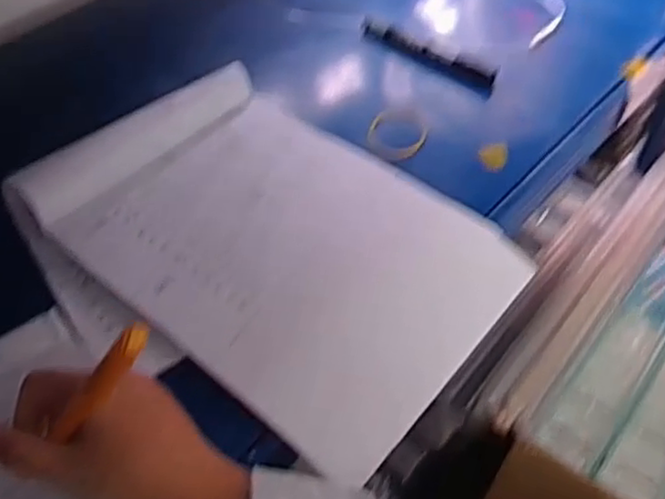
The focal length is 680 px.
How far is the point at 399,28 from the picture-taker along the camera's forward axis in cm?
64.6

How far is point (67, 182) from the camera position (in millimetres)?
510

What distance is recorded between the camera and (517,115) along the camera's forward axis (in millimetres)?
601

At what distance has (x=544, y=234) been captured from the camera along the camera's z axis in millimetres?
886

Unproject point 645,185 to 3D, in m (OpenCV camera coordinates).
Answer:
(0.398, -0.082, 0.882)

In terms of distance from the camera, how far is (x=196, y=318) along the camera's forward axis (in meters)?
0.452

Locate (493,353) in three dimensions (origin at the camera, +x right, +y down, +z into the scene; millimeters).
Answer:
(179, 115, 774)

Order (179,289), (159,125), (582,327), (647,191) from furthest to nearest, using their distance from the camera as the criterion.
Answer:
(647,191) > (582,327) > (159,125) > (179,289)

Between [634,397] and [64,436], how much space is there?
1.859ft

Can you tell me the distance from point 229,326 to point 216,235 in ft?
0.254

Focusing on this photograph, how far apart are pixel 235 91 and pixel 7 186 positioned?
0.201 meters

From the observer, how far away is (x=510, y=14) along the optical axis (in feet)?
2.322

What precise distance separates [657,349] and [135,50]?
0.620 m

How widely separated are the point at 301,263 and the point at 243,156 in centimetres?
12.2

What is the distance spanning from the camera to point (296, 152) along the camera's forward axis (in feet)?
1.800

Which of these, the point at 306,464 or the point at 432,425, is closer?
the point at 306,464

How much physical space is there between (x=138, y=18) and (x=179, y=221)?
277 mm

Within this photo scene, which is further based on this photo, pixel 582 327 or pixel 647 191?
pixel 647 191

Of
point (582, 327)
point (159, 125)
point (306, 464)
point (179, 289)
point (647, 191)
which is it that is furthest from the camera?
point (647, 191)

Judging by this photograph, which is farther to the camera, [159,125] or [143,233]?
[159,125]

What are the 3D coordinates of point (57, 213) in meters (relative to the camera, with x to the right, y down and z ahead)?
(-0.200, -0.027, 0.492)

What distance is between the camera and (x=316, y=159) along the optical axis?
542 mm

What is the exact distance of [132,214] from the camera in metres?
0.504
